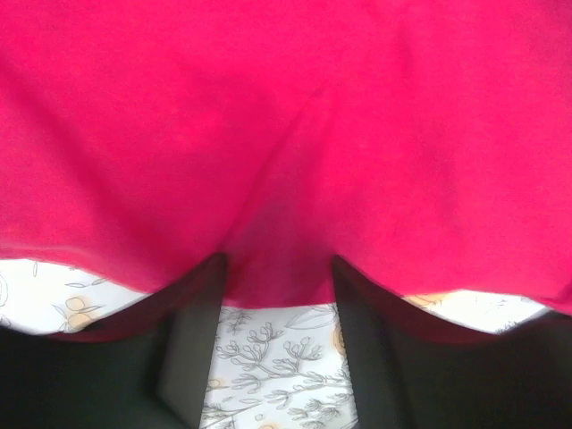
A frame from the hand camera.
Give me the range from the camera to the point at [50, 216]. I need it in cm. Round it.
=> I'd say 13 cm.
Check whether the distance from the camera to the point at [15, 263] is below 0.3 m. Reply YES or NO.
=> YES
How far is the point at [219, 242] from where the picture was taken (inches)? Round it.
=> 6 in, roughly.
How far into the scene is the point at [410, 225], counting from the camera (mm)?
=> About 143 mm.
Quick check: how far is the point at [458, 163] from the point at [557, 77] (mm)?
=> Estimated: 42 mm.
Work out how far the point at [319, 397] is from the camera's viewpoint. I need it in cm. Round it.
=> 20 cm, roughly.
